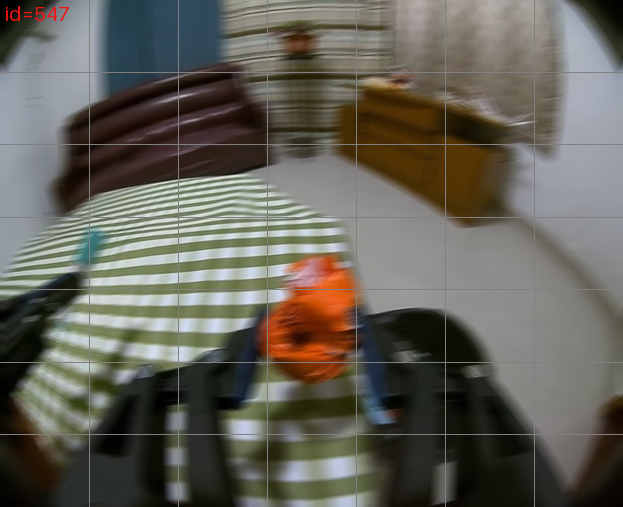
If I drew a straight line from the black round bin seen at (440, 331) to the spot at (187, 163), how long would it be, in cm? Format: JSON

{"value_cm": 175.3}

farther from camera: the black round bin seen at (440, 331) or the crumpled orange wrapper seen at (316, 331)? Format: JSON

{"value": "black round bin"}

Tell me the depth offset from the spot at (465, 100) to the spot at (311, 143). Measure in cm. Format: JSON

{"value_cm": 84.0}

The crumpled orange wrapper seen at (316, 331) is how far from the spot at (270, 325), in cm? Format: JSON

{"value_cm": 1.7}

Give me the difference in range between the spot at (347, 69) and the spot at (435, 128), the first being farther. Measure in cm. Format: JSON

{"value_cm": 58.6}

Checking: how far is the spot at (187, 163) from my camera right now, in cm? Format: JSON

{"value_cm": 146.3}

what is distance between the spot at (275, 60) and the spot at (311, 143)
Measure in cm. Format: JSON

{"value_cm": 91.1}

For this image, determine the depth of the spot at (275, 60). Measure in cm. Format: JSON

{"value_cm": 166.3}

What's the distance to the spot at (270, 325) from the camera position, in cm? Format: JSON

{"value_cm": 8.8}

